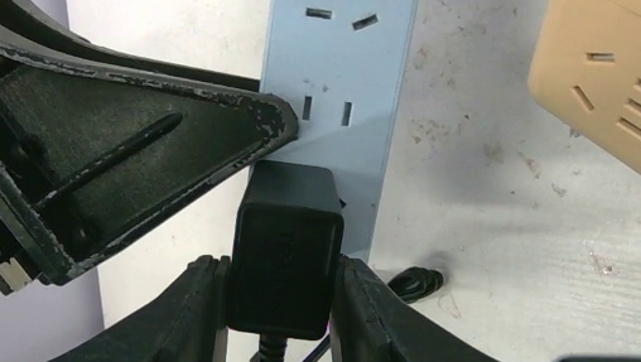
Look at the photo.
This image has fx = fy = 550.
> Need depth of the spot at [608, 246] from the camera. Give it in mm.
199
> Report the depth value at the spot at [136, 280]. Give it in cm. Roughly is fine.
54
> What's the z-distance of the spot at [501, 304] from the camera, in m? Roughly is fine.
0.23
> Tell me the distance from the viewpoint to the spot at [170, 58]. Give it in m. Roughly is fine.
0.43
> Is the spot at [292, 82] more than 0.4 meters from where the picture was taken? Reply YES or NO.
NO
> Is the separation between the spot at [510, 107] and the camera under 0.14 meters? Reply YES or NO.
NO
